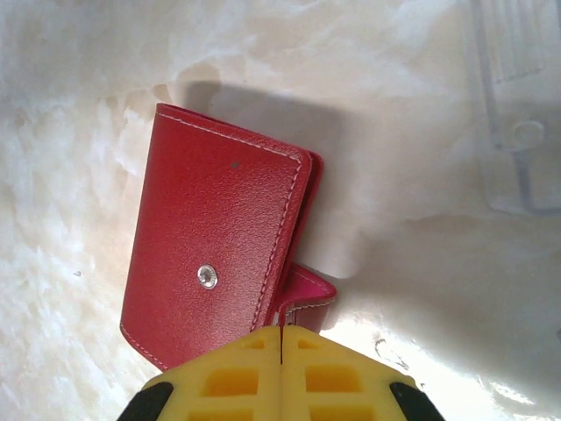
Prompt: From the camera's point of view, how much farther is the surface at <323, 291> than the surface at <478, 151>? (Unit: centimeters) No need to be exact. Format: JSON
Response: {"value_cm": 2}

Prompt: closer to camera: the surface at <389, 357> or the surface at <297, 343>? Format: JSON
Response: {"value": "surface at <297, 343>"}

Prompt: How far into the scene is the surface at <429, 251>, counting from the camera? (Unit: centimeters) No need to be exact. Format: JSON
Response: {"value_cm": 11}

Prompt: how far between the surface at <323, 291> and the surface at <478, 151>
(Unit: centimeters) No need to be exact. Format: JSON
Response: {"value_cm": 7}

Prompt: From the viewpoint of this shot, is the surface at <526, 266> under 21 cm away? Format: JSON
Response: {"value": true}

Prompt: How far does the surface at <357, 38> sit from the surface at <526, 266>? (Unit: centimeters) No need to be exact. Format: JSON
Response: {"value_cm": 9}

